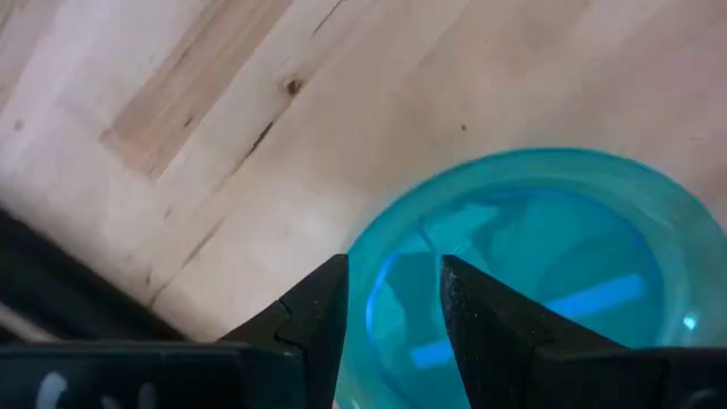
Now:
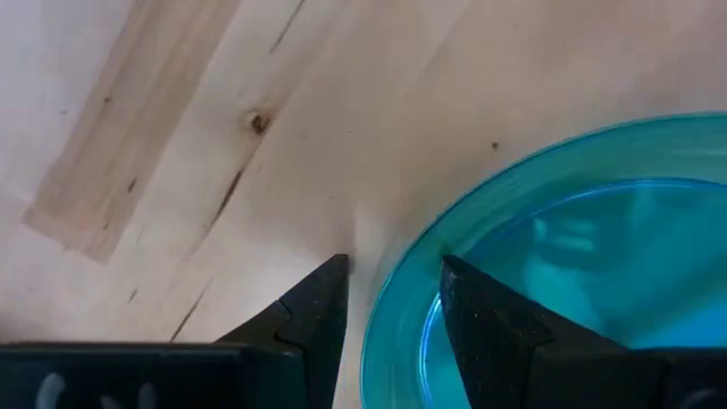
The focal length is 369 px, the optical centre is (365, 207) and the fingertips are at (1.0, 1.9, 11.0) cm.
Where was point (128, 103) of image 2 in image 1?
[200, 59]
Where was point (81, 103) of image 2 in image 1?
[165, 54]
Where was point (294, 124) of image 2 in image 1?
[319, 93]
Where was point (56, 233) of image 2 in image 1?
[120, 152]
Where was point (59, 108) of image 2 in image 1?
[149, 55]
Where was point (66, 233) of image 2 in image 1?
[128, 153]
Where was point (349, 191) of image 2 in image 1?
[349, 151]
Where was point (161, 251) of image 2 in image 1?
[198, 180]
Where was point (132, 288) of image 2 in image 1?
[168, 206]
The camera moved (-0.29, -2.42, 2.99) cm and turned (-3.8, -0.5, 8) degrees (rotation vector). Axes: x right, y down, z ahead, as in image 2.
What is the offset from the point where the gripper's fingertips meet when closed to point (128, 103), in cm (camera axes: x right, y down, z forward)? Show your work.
In image 1: (200, 59)
Lens distortion: small
Corrected for the turn = (200, 59) rotated by (3.8, 0.5, -8) degrees = (178, 56)
Parallax in x = 178 − 128 = 50 px
Pixels from centre = 178 − 365 = -187 px
Depth = (focal length × move right − pixels from centre × move ahead) ÷ parallax = (369 × (-0.29) − (-187) × 2.99) ÷ 50 = (-107.01 − (-559.13)) ÷ 50 = 452.12 ÷ 50 = 9.0 cm
Right of the camera = (x − centre x) × depth ÷ focal length = (128 − 365) × 9.0 ÷ 369 = -5.8 cm
Down from the camera = (y − centre y) × depth ÷ focal length = (103 − 207) × 9.0 ÷ 369 = -2.5 cm
From the fingertips = (right, down, depth) − fingertips = (-5.8, -2.5, 9.0) − (1.0, 1.9, 11.0) = (-6.8, -4.4, -2.0) cm
Is that point where the fingertips would close? no
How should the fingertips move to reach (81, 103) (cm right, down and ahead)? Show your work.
In image 1: (165, 54)
Lens distortion: small
Corrected for the turn = (165, 54) rotated by (3.8, 0.5, -8) degrees = (142, 56)
Parallax in x = 142 − 81 = 61 px
Pixels from centre = 142 − 365 = -223 px
Depth = (focal length × move right − pixels from centre × move ahead) ÷ parallax = (369 × (-0.29) − (-223) × 2.99) ÷ 61 = (-107.01 − (-666.77)) ÷ 61 = 559.76 ÷ 61 = 9.2 cm
Right of the camera = (x − centre x) × depth ÷ focal length = (81 − 365) × 9.2 ÷ 369 = -7.1 cm
Down from the camera = (y − centre y) × depth ÷ focal length = (103 − 207) × 9.2 ÷ 369 = -2.6 cm
From the fingertips = (right, down, depth) − fingertips = (-7.1, -2.6, 9.2) − (1.0, 1.9, 11.0) = (-8.1, -4.5, -1.8) cm
Is that point where the fingertips would close? no
